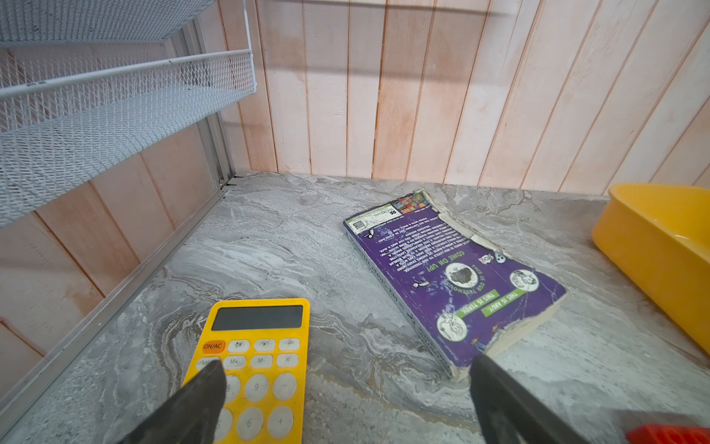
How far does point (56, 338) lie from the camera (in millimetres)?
251

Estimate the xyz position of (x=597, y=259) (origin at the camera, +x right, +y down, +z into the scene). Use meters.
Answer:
(0.302, 0.035, 0.301)

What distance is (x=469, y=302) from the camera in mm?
220

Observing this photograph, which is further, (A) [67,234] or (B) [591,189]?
(B) [591,189]

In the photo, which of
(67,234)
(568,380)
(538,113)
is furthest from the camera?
(538,113)

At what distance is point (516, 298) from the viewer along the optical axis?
223 millimetres

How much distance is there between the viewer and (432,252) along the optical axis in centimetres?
26.5

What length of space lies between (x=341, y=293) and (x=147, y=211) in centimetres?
30.0

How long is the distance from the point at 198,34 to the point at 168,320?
0.389 meters

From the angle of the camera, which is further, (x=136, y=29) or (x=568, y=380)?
(x=136, y=29)

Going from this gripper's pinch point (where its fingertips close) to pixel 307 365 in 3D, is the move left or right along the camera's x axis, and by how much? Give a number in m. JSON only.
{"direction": "left", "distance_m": 0.032}

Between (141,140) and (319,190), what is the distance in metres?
0.254

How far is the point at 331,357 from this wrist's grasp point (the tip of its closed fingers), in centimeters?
12.3

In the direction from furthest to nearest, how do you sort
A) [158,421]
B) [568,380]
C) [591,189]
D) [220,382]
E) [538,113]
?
[591,189], [538,113], [568,380], [220,382], [158,421]

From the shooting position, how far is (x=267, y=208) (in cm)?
37.1

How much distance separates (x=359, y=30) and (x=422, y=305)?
0.374 metres

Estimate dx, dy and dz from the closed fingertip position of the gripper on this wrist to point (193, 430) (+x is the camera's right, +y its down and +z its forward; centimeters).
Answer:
(-4.6, 0.6, -1.8)

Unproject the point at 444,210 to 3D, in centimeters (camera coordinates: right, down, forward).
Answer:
(12.1, -2.1, 31.3)

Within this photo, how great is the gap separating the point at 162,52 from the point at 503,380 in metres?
0.463

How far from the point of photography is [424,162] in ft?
1.521

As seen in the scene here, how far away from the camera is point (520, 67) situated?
14.79 inches

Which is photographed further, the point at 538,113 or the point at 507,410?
the point at 538,113

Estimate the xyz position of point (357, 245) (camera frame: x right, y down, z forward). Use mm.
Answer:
(11, 19, 294)

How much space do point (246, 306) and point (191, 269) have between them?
103mm

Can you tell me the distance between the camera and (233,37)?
38.8 centimetres

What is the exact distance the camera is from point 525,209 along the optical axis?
1.257ft

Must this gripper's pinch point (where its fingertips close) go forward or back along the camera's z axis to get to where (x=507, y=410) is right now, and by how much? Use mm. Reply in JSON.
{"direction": "back", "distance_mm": 21}
